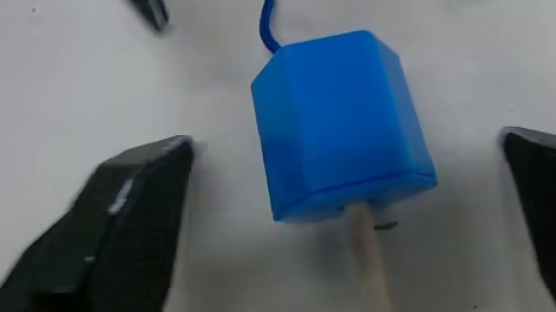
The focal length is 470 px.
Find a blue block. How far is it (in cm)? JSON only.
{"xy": [340, 127], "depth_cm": 8.5}
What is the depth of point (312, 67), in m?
0.09
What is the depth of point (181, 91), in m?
0.11
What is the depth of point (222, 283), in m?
0.10
